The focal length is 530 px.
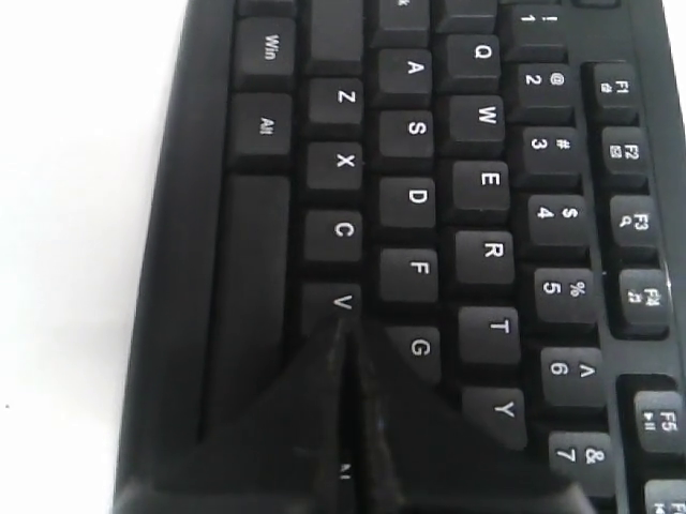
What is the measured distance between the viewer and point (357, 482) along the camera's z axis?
100 mm

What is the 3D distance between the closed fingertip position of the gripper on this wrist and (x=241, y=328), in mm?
30

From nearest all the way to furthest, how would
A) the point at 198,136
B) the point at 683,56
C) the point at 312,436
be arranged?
the point at 312,436 < the point at 198,136 < the point at 683,56

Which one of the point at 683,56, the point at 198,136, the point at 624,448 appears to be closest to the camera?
the point at 624,448

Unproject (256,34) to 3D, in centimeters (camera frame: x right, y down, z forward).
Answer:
(-2.4, -5.7, 15.1)

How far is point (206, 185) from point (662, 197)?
0.396 ft

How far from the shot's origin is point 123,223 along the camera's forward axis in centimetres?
15.4

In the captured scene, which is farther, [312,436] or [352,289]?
[352,289]

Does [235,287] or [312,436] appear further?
[235,287]

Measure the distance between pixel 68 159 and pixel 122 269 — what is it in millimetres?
39

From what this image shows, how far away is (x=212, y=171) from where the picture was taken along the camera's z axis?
14.2 cm

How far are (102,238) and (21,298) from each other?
0.027 m

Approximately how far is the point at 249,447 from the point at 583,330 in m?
0.096

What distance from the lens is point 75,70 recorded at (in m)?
0.168

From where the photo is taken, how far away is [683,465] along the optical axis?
0.401 ft

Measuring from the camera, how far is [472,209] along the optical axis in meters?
0.136

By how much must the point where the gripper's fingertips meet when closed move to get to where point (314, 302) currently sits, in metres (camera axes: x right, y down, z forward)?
(-0.008, -0.017, 0.010)

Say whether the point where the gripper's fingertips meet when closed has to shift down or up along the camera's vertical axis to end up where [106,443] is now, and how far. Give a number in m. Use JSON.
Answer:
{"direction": "down", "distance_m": 0.020}

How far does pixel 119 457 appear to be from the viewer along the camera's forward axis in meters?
0.129

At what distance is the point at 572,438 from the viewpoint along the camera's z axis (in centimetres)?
12.2

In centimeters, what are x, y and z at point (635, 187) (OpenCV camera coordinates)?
(7.7, -1.3, 14.0)

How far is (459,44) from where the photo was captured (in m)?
0.149

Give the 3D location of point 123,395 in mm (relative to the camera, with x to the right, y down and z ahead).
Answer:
(-55, 40, 134)

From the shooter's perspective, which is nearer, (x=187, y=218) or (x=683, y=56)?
(x=187, y=218)

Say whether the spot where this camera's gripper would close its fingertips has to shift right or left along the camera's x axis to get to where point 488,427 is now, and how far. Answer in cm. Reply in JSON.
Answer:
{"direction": "right", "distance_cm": 3.2}

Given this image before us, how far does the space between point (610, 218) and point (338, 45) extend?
0.086 meters
